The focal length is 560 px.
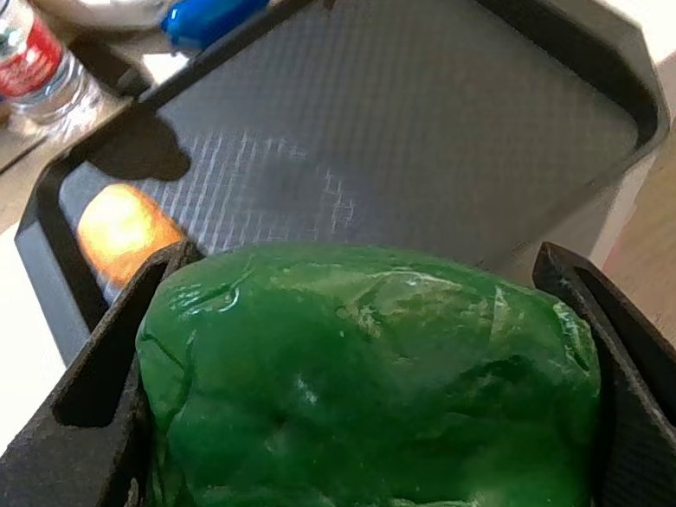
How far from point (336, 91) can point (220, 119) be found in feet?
0.315

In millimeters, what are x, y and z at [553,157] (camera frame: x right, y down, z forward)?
(144, -64, 381)

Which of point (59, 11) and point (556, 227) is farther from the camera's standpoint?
point (59, 11)

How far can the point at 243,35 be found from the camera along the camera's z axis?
1.562 feet

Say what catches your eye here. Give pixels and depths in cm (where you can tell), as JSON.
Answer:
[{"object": "black textured tray", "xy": [387, 120], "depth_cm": 41.6}, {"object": "tan potato", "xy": [122, 227], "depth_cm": 35.5}, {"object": "red-labelled water bottle", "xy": [16, 51]}]

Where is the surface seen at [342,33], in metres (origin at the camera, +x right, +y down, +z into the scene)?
(0.003, -0.179, 0.463)

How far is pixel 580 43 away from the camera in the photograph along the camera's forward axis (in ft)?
1.293

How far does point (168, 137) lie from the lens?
456 millimetres

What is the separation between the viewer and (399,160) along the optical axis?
40.0 cm

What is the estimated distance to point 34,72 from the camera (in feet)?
1.395

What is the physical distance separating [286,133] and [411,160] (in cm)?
10.0

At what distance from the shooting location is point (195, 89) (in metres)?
0.472

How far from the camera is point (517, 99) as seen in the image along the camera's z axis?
0.404 meters

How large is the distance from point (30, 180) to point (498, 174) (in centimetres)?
38.6

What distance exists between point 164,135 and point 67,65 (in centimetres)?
9.5

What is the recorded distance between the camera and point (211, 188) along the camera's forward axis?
0.424 meters
